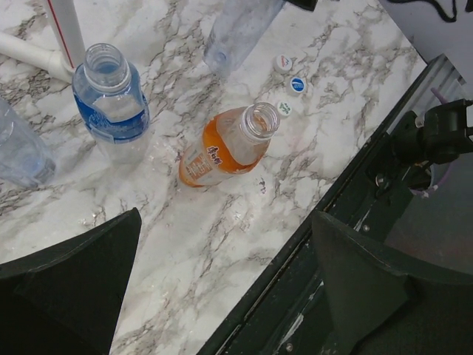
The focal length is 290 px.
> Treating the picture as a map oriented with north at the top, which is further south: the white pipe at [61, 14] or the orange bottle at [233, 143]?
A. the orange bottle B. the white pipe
A
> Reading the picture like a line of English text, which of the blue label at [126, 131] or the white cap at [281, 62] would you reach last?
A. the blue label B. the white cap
B
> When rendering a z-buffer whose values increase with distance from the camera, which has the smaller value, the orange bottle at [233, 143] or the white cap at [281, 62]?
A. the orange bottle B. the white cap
A
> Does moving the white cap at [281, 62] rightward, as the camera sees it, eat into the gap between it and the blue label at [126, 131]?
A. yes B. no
B
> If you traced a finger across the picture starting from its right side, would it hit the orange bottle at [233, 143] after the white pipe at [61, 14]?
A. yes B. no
B
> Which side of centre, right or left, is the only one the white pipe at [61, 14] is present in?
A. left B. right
A
